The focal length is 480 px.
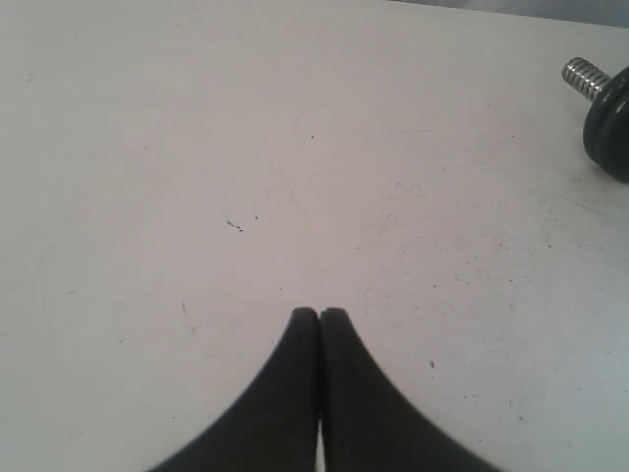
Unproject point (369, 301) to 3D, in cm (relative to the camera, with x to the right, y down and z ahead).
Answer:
(3.2, 4.9, 27.5)

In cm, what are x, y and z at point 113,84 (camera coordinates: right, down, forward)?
(-16.9, -11.0, 41.3)

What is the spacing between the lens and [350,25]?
570 millimetres

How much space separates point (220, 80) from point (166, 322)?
26.0 centimetres

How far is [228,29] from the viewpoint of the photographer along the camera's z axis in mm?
524

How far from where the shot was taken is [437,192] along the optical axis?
356 millimetres

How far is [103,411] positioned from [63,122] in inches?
9.18

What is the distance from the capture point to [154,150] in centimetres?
35.2

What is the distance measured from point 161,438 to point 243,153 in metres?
0.207

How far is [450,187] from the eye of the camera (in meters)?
0.363

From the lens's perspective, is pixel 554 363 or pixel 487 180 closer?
pixel 554 363

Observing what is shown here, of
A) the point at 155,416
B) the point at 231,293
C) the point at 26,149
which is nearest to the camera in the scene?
the point at 155,416

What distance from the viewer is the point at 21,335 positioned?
0.239 m

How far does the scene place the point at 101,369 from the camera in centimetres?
23.1

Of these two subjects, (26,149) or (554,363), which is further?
(26,149)

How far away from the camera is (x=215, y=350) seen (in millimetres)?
243

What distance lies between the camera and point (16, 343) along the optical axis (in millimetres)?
236

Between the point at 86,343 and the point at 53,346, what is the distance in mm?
15

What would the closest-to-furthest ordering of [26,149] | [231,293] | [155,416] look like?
[155,416] → [231,293] → [26,149]

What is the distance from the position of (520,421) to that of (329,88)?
320mm

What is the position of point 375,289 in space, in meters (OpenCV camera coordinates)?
(0.037, 0.044, 0.281)

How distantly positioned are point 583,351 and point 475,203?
0.122 meters

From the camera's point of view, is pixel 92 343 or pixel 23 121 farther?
pixel 23 121
